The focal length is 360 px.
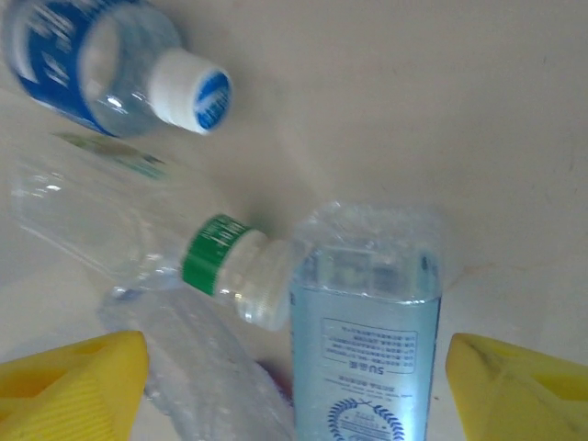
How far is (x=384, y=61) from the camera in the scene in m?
0.151

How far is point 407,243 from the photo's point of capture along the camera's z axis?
4.84 inches

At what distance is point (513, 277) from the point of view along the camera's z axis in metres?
0.152

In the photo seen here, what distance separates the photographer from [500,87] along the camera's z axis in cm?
13.6

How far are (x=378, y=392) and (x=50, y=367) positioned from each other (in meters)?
0.103

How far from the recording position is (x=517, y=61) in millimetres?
132

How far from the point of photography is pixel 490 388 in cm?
7.5

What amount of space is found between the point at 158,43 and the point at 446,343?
193 mm

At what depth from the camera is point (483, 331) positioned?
6.42 inches

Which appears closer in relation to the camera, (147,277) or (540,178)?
(540,178)

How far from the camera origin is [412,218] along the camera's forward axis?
16.3 centimetres

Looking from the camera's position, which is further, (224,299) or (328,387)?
(224,299)

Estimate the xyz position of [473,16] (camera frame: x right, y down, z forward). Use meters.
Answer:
(0.068, -0.076, 0.134)

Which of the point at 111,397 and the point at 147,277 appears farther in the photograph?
the point at 147,277

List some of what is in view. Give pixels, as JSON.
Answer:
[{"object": "flattened clear bottle", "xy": [363, 340]}]

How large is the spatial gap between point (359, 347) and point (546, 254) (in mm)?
87

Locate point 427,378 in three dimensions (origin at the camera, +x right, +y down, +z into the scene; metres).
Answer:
(0.048, 0.055, 0.126)

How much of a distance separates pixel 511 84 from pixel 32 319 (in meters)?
0.401
